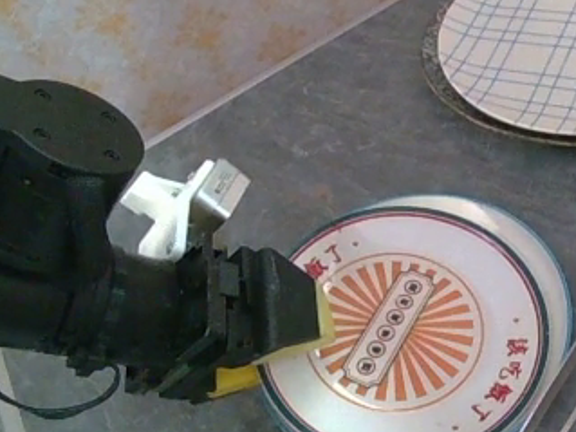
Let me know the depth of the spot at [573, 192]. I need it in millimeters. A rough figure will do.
484 mm
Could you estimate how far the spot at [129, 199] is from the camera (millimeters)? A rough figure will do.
431 mm
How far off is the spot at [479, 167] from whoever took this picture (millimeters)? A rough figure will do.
529 mm
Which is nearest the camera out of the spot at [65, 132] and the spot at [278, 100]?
The spot at [65, 132]
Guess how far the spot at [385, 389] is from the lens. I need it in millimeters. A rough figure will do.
423 mm
